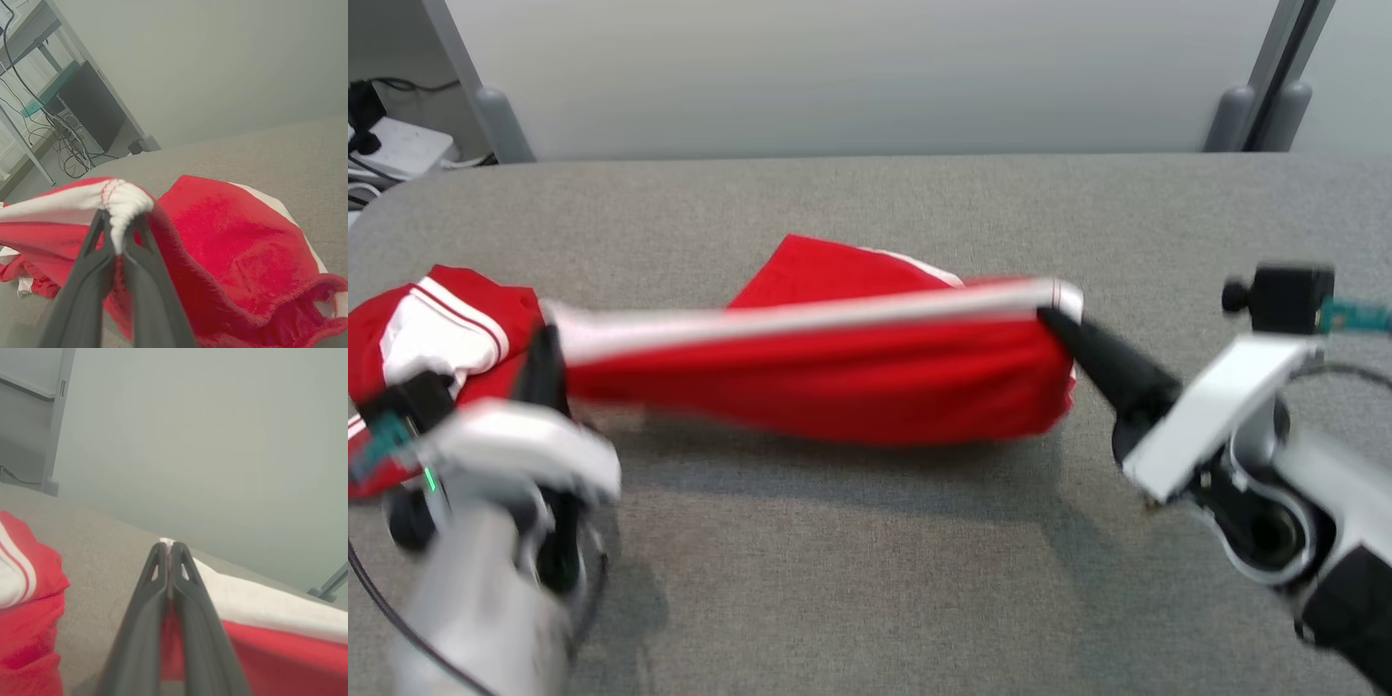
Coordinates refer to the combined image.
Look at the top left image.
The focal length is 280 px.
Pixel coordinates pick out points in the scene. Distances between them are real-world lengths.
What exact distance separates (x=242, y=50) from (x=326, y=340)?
0.591 metres

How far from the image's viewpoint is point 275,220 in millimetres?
279

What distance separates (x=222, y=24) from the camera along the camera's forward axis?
2.090ft

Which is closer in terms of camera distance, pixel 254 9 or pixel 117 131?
pixel 254 9

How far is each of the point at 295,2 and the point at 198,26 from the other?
18.8 centimetres

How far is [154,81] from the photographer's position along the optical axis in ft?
2.658

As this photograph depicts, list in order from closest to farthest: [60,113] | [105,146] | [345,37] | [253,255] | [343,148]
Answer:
1. [253,255]
2. [343,148]
3. [345,37]
4. [60,113]
5. [105,146]

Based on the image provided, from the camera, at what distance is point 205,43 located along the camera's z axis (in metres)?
0.679

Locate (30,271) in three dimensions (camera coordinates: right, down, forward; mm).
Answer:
(-217, 151, 391)

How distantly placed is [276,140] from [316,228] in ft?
0.565

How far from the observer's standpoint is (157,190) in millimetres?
458

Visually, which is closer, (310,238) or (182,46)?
(310,238)

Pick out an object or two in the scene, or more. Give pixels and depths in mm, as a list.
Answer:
- garment [225, 244]: 282 mm

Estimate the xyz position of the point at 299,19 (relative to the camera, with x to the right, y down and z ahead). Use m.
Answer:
(0.227, -0.286, 0.584)

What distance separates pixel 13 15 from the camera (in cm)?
90.1

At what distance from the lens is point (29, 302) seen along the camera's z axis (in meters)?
0.410

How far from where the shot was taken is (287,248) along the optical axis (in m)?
0.253

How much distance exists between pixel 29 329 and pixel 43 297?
47mm
